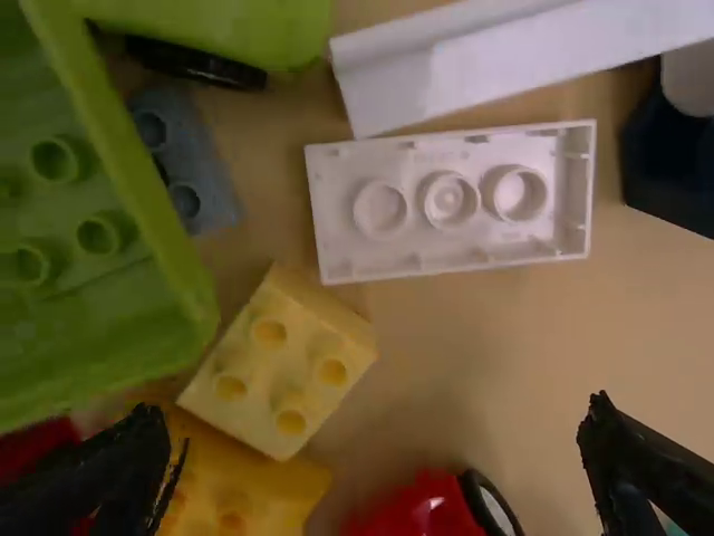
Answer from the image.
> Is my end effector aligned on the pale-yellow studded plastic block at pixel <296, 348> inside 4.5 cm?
yes
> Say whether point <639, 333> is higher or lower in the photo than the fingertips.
higher
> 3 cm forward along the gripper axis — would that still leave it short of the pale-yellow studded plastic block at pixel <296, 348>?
no
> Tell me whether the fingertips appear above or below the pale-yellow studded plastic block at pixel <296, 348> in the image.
below
